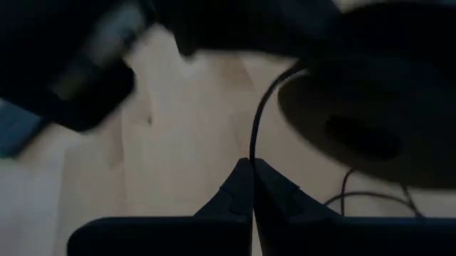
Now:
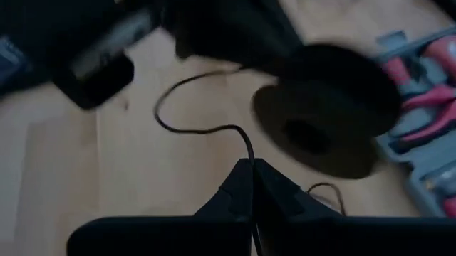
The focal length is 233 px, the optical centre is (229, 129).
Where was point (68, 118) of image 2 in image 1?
[99, 138]
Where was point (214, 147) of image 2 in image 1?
[245, 149]
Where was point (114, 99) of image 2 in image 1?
[140, 113]
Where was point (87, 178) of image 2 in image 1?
[117, 196]
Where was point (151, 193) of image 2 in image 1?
[181, 207]
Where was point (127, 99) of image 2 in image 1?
[150, 113]
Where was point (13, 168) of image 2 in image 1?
[53, 192]
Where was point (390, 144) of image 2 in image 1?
out of view
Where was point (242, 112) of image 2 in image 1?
[273, 106]
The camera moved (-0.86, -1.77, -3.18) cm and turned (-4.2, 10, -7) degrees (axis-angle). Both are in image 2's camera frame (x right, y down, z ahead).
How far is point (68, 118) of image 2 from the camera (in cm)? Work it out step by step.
Match in image 1: (99, 138)
Lens distortion: small
Without the rotation = (99, 138) rotated by (4.2, -10, 7) degrees = (40, 100)
Parallax in x = 40 - 68 = -28 px
Pixels from centre = 40 - 229 = -189 px
Depth = (focal length × move right - pixels from centre × move ahead) / parallax = (233 × (-0.86) - (-189) × (-3.18)) / (-28) = (-200.38 - 601.02) / (-28) = -801.4 / (-28) = 28.6 cm
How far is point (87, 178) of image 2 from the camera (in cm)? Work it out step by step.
Match in image 1: (117, 196)
Lens distortion: small
Without the rotation = (117, 196) rotated by (4.2, -10, 7) degrees = (57, 166)
Parallax in x = 57 - 87 = -30 px
Pixels from centre = 57 - 229 = -172 px
Depth = (focal length × move right - pixels from centre × move ahead) / parallax = (233 × (-0.86) - (-172) × (-3.18)) / (-30) = (-200.38 - 546.96) / (-30) = -747.34 / (-30) = 24.9 cm
